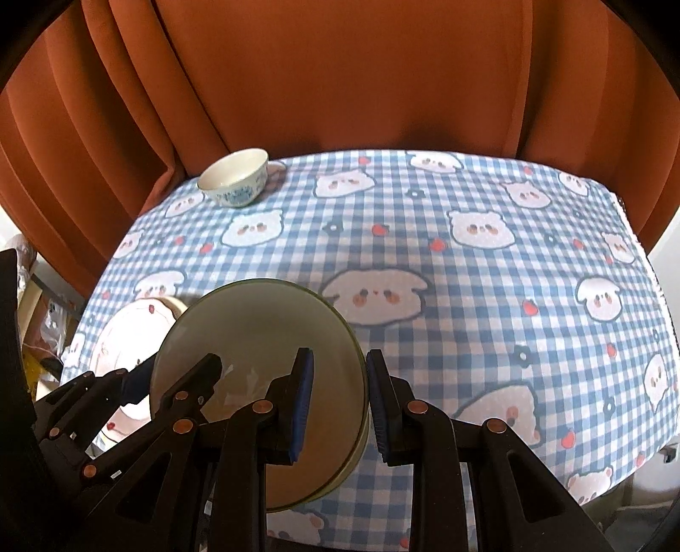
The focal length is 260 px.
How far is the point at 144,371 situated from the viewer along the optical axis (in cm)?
11.7

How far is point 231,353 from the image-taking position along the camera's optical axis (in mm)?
146

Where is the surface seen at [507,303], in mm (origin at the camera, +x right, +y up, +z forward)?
(194, -15, 254)

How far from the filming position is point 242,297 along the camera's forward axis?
14.1cm

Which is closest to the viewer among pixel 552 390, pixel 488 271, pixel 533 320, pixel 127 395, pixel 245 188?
pixel 127 395

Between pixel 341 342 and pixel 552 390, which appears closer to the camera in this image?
pixel 341 342

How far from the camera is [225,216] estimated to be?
15.96 inches

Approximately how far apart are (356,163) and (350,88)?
14.4 cm

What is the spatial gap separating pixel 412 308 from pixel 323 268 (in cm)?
11.6

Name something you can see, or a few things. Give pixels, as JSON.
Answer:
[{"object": "small bowl", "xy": [233, 178]}]

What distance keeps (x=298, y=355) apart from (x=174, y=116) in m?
0.538

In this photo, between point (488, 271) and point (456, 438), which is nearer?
point (456, 438)

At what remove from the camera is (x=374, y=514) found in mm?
162

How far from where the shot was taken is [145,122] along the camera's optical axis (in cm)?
32.9

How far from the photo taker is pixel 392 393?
84 millimetres

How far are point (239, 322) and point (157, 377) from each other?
0.203 ft

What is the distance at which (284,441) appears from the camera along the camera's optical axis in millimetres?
65

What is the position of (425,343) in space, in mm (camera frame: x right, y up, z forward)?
(86, -52, 246)
